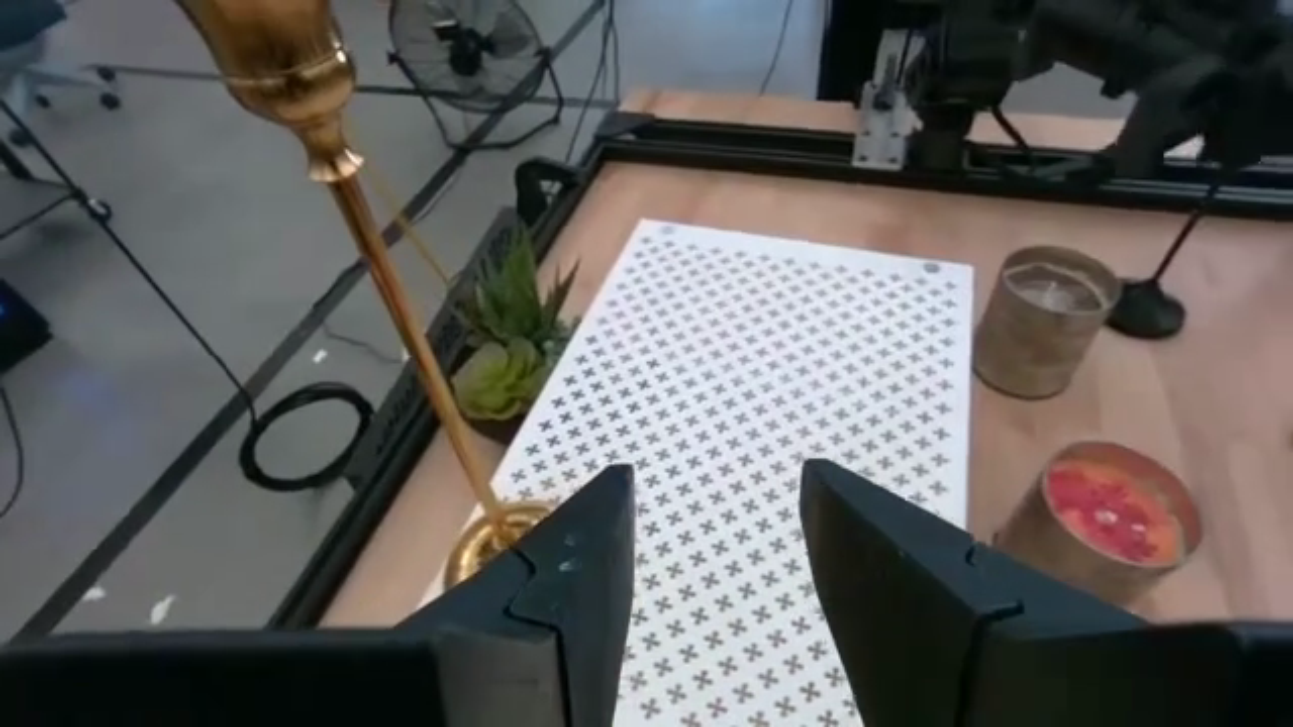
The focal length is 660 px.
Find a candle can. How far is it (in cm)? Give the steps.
Location: (1057, 291)
Opposite edges: (1003, 393), (1075, 250)
Size in pixels = sqrt((1075 - 1003)**2 + (393 - 250)**2) = 160 px
Physical size ~ 11.4 cm
Depth = focal length * physical size / size in pixels = 660 * 11.4 / 160 = 47.0 cm
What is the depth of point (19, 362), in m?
1.92
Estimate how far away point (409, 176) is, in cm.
243.2
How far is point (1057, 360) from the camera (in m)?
0.47
